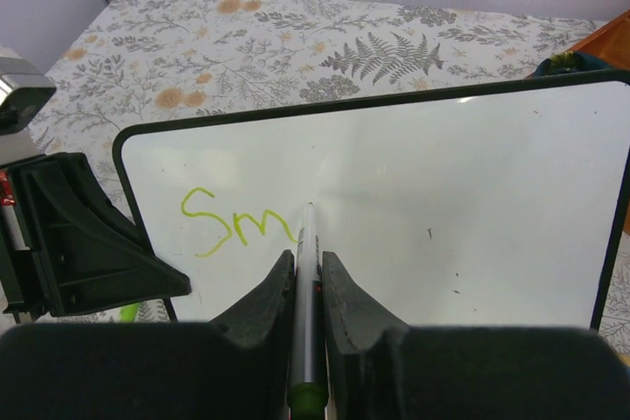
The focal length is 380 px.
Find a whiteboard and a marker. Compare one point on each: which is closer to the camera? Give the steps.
Whiteboard: pixel (467, 190), depth ≈ 22.8 cm
Marker: pixel (307, 369), depth ≈ 8.5 cm
Comparison: 8.5 < 22.8
Answer: marker
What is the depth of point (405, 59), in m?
0.484
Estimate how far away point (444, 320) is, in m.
0.270
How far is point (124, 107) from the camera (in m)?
0.524
